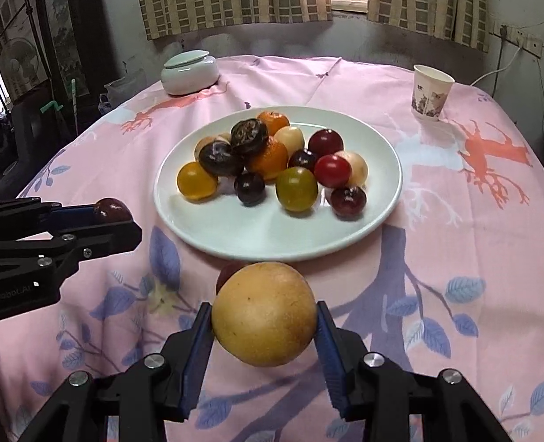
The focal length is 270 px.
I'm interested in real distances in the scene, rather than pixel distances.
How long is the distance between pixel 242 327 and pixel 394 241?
0.581 ft

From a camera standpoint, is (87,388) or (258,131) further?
(258,131)

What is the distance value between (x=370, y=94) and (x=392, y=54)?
69.5 centimetres

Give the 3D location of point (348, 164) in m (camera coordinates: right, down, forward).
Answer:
(0.066, -0.050, 0.227)

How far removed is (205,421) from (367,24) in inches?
48.43

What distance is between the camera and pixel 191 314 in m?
0.195

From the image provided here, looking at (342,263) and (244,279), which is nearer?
(244,279)

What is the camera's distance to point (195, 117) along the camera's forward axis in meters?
0.427

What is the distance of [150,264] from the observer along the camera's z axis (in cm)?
22.7

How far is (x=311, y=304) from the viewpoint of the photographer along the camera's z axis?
10.3cm

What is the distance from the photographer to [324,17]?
0.847m

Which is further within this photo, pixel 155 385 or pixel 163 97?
pixel 163 97

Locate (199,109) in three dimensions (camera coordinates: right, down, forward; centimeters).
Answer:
(-13.0, -20.4, 44.9)

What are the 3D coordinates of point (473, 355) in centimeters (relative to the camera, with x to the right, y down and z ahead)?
(15.1, 9.5, 14.1)

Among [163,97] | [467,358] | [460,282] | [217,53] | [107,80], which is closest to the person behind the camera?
[467,358]

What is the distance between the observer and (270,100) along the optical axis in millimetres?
454

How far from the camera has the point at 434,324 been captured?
6.52 inches

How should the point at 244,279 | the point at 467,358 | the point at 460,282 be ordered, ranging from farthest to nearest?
the point at 460,282 > the point at 467,358 > the point at 244,279

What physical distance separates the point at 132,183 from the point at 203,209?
0.135m

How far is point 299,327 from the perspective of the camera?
96mm

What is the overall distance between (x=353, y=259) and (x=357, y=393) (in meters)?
0.161

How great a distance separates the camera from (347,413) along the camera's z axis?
5.9 cm

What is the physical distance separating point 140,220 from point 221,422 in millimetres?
218
